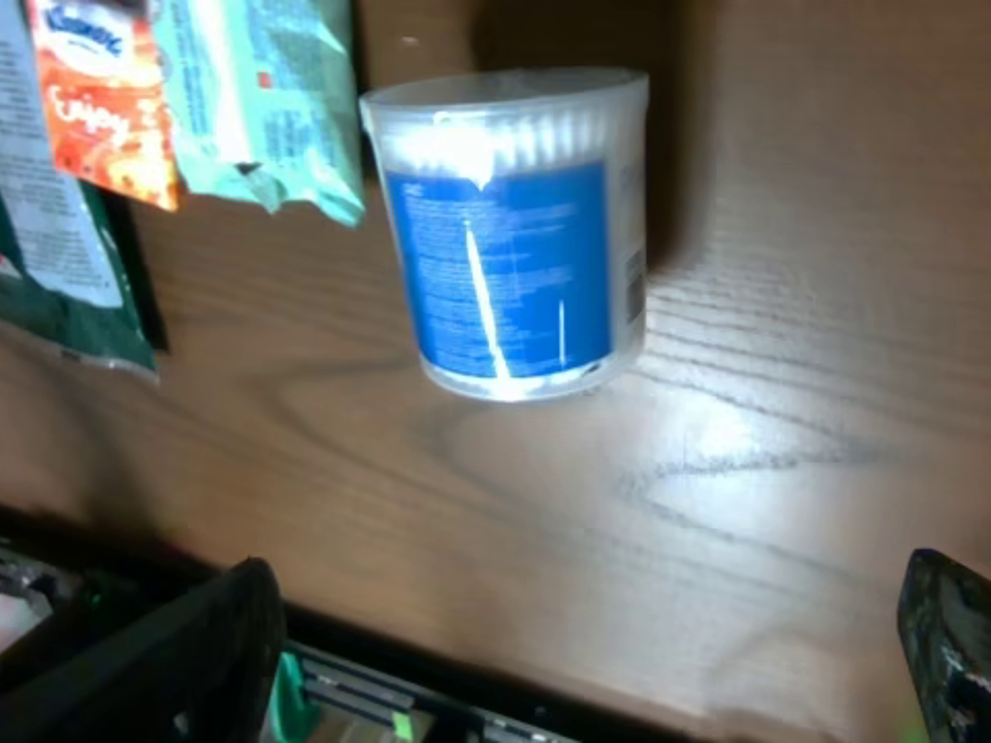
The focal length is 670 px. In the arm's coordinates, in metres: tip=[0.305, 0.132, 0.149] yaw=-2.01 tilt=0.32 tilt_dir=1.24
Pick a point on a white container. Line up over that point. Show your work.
White container: pixel (508, 147)
Spot straight below the gripper: (726, 273)
Error right in the picture ≈ -0.042 m
Error up in the picture ≈ 0.051 m
Picture right, in the arm's axes = (cos(yaw), sin(yaw)) = (cos(-2.01), sin(-2.01)) = (-0.425, -0.905)
Picture up, in the arm's axes = (-sin(yaw), cos(yaw)) = (0.905, -0.425)
Move = error right × picture right + error up × picture up = -0.042 × (-0.425, -0.905) + 0.051 × (0.905, -0.425) = (0.064, 0.016) m
New position = tip + move = (0.305, 0.132) + (0.064, 0.016) = (0.369, 0.148) m
Length of the move = √(0.064² + 0.016²) = 0.066 m
Lined up before the move (within 0.02 m)? 0.066 ≥ 0.02, so no
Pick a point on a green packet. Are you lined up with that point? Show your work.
Green packet: pixel (27, 234)
Spot straight below the gripper: (726, 273)
Error right in the picture ≈ -0.325 m
Error up in the picture ≈ -0.010 m (measured in the arm's xy plane; from this camera angle, the point appears above the landing spot)
Picture right, in the arm's axes = (cos(yaw), sin(yaw)) = (cos(-2.01), sin(-2.01)) = (-0.425, -0.905)
Picture up, in the arm's axes = (-sin(yaw), cos(yaw)) = (0.905, -0.425)
Move = error right × picture right + error up × picture up = -0.325 × (-0.425, -0.905) + (-0.010) × (0.905, -0.425) = (0.129, 0.298) m
New position = tip + move = (0.305, 0.132) + (0.129, 0.298) = (0.434, 0.430) m
Length of the move = √(0.129² + 0.298²) = 0.325 m
Lined up (within 0.02 m)? 0.325 ≥ 0.02, so no
